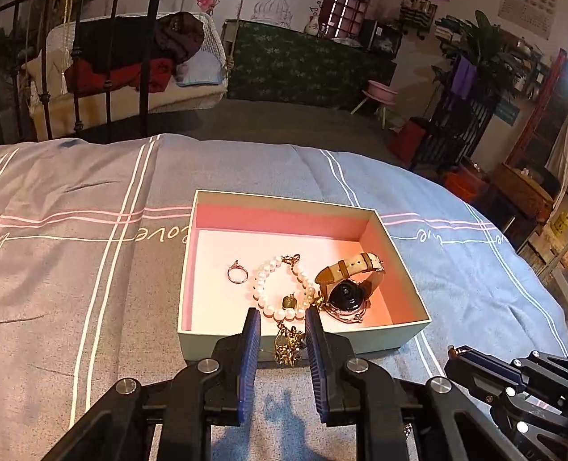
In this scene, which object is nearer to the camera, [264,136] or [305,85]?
[264,136]

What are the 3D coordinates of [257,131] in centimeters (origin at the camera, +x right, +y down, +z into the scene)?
(-18.1, -68.7, 180.9)

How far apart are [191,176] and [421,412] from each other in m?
0.365

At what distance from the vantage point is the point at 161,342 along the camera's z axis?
187 millimetres

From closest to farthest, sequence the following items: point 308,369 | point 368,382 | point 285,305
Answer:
point 368,382 < point 308,369 < point 285,305

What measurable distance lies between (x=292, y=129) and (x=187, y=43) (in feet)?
3.277

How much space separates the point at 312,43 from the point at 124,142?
7.956 ft

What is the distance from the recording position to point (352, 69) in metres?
2.489

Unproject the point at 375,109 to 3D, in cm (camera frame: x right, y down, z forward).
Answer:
(103.9, -140.4, 281.2)

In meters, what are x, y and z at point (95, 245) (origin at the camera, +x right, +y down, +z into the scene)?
(-0.204, 0.013, 0.247)

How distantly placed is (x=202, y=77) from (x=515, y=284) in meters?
1.525

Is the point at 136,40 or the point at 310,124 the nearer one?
the point at 136,40

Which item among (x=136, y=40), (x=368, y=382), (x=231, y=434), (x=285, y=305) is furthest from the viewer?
(x=136, y=40)

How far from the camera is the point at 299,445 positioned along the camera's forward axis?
14.7cm

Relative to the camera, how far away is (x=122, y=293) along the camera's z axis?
0.216m

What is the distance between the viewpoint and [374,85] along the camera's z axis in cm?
244.9

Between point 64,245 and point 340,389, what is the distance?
30.8cm

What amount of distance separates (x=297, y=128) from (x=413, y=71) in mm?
1815

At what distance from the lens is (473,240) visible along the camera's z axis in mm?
414

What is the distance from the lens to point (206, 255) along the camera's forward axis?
26.2 cm

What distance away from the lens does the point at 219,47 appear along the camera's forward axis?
1432 millimetres

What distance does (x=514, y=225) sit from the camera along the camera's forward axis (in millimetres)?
1629

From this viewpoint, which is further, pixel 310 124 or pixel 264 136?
pixel 310 124
